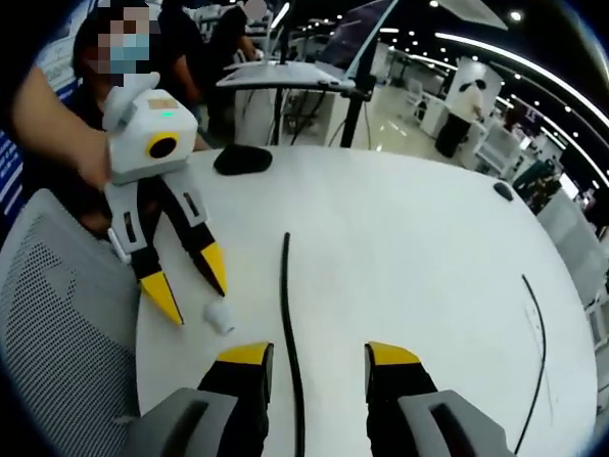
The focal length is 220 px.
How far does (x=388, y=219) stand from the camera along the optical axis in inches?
12.40

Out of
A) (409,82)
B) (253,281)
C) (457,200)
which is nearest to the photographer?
(253,281)

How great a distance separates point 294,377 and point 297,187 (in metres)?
0.265

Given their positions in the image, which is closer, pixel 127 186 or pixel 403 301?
pixel 127 186

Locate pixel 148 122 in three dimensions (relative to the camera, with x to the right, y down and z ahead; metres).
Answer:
(-0.106, -0.074, 0.106)

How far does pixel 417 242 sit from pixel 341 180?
16.5cm

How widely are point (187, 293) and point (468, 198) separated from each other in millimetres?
595

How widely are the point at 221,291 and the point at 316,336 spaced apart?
0.101 m

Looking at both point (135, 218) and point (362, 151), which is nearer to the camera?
point (135, 218)

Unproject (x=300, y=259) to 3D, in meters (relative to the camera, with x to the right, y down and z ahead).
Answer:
(-0.004, 0.035, 0.246)

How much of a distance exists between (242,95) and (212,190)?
141.2 cm

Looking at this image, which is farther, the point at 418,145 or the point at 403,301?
the point at 418,145

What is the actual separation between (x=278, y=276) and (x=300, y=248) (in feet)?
0.151

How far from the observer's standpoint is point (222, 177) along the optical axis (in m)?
0.334

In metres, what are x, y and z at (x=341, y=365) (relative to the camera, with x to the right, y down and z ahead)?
(0.034, 0.126, 0.169)

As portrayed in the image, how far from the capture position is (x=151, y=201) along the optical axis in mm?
170

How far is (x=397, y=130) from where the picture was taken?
10.199ft

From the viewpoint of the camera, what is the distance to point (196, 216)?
18.1 centimetres

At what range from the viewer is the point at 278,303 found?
0.676ft

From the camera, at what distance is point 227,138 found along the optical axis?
6.438 feet

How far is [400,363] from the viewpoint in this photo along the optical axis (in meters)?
0.071

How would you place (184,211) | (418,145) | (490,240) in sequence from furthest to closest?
1. (418,145)
2. (490,240)
3. (184,211)

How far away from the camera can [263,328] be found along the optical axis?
18.6cm
